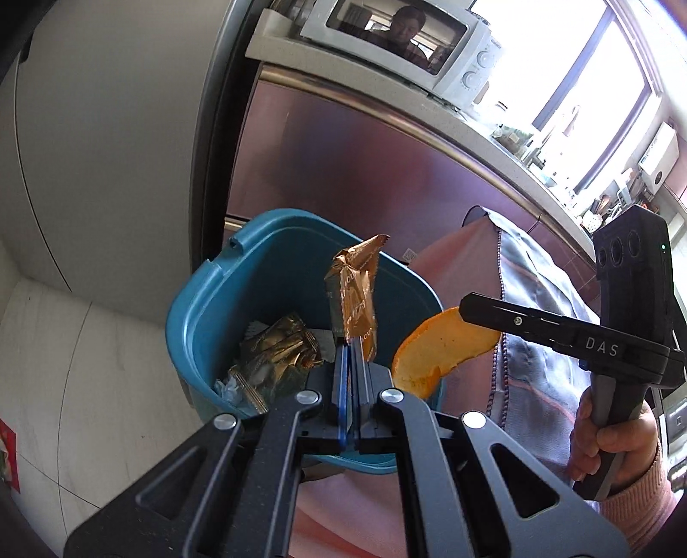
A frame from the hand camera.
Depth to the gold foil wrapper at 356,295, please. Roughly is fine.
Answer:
Approx. 5 in.
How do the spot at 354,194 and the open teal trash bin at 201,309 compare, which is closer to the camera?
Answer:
The open teal trash bin at 201,309.
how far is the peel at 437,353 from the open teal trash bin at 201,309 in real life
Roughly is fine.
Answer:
Approx. 6 in.
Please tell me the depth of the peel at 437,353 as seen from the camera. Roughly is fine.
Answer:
Approx. 6 in.
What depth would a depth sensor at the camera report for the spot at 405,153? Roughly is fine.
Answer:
Approx. 17 in.
